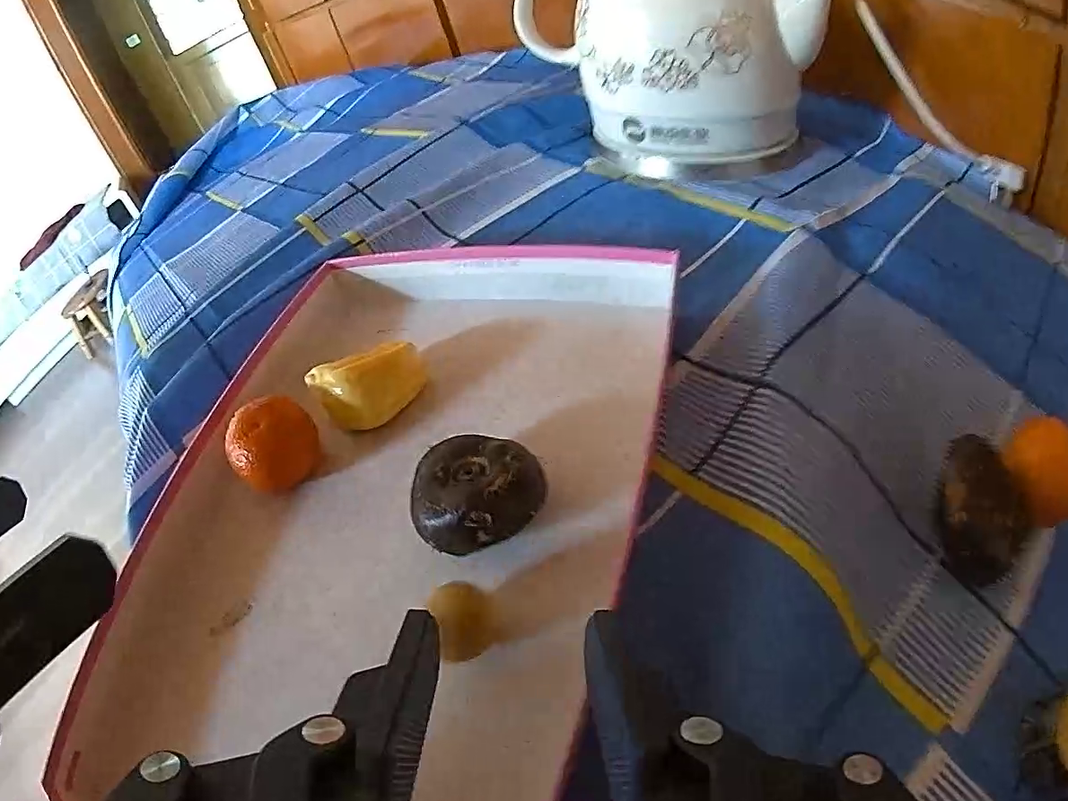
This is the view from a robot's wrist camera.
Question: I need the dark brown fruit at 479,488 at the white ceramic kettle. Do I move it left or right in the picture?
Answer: Right

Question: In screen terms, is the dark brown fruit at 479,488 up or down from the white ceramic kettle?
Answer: Down

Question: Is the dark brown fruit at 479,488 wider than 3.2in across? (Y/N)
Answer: N

